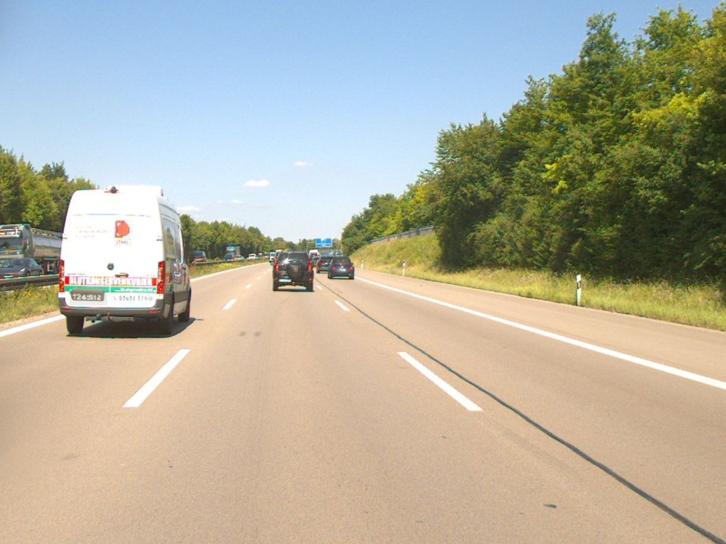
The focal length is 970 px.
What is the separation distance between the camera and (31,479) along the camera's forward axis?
21.4 feet

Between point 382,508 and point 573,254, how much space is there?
135ft

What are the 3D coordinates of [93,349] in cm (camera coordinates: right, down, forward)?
(-434, 120, 1539)

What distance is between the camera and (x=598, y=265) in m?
42.2

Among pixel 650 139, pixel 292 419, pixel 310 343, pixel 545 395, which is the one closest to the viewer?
pixel 292 419

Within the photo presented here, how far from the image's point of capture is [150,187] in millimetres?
18275

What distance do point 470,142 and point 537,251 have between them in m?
17.0

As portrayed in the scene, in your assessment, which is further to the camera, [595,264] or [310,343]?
[595,264]

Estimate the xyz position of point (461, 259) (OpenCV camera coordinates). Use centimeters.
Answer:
(740, -91, 7384)

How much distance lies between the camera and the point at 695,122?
32.5m

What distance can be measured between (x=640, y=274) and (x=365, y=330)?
67.1ft

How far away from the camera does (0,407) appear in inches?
370

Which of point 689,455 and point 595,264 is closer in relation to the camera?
point 689,455

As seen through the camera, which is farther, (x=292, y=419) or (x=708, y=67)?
(x=708, y=67)

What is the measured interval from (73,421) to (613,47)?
136ft

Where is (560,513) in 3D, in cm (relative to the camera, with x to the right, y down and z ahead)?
(119, 140, 598)

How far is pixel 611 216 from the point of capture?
39.9 m

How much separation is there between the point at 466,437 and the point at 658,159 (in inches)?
1094

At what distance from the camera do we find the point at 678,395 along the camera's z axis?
1131 cm

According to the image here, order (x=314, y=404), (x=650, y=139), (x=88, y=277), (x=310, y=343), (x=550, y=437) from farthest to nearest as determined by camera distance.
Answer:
(x=650, y=139), (x=310, y=343), (x=88, y=277), (x=314, y=404), (x=550, y=437)

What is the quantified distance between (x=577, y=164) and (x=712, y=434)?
35.5 metres

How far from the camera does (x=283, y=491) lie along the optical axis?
20.7 feet

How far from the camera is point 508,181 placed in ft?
214
